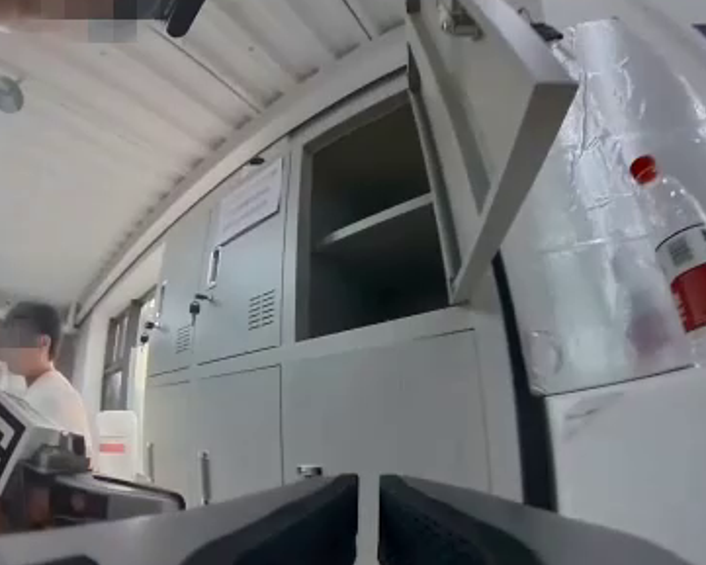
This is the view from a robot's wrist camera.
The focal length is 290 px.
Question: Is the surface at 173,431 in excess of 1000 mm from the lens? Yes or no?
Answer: no

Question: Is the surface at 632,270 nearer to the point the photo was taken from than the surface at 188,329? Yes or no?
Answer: yes

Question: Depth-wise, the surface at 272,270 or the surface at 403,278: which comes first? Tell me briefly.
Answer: The surface at 272,270 is closest.

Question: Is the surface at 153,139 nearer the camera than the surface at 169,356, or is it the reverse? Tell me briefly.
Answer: The surface at 169,356 is nearer the lens.

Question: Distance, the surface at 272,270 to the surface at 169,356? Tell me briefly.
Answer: roughly 407 mm

